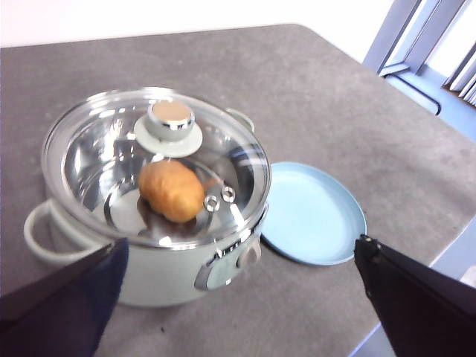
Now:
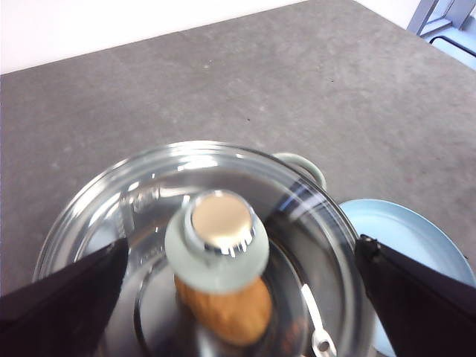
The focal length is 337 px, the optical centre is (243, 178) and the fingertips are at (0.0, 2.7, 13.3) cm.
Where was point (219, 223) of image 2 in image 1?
[170, 116]
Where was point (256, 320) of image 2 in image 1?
[192, 201]
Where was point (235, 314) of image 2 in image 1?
[178, 193]
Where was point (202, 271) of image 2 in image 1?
[156, 144]
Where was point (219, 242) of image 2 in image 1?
[168, 122]
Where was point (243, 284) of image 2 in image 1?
[182, 154]
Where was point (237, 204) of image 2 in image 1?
[184, 108]
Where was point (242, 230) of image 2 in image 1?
[184, 120]
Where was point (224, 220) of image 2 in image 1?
[174, 115]
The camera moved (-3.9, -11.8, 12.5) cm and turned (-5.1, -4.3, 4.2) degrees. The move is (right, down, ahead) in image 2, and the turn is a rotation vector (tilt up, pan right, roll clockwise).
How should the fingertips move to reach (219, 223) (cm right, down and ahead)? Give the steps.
Same point in image 1: (170, 116)
Lens distortion: small
With the camera's turn undone = (170, 116) rotated by (5.1, 4.3, -4.2) degrees = (189, 90)
Disparity in y = 90 - 223 = -133 px
Pixels from centre = 90 - 178 = -88 px
Depth = (focal length × move down - pixels from centre × move ahead) / disparity = (337 × (-11.8) - (-88) × 12.5) / (-133) = (-3976.6 - (-1100)) / (-133) = -2876.6 / (-133) = 21.6 cm
Right of the camera = (x - centre x) × depth / focal length = (219 - 243) × 21.6 / 337 = -1.5 cm
Down from the camera = (y - centre y) × depth / focal length = (223 - 178) × 21.6 / 337 = 2.9 cm
Offset = (right, down, depth) - fingertips = (-1.5, 2.9, 21.6) - (0.0, 2.7, 13.3) = (-1.5, 0.2, 8.3) cm
Between the fingers? no
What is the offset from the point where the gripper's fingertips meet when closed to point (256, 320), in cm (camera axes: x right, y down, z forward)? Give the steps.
Same point in image 1: (192, 201)
Lens distortion: small
With the camera's turn undone = (192, 201) rotated by (5.1, 4.3, -4.2) degrees = (218, 174)
Disparity in y = 174 - 320 = -146 px
Pixels from centre = 174 - 178 = -4 px
Depth = (focal length × move down - pixels from centre × move ahead) / disparity = (337 × (-11.8) - (-4) × 12.5) / (-146) = (-3976.6 - (-50)) / (-146) = -3926.6 / (-146) = 26.9 cm
Right of the camera = (x - centre x) × depth / focal length = (256 - 243) × 26.9 / 337 = 1.0 cm
Down from the camera = (y - centre y) × depth / focal length = (320 - 178) × 26.9 / 337 = 11.3 cm
Offset = (right, down, depth) - fingertips = (1.0, 11.3, 26.9) - (0.0, 2.7, 13.3) = (1.0, 8.6, 13.6) cm
Between the fingers? no
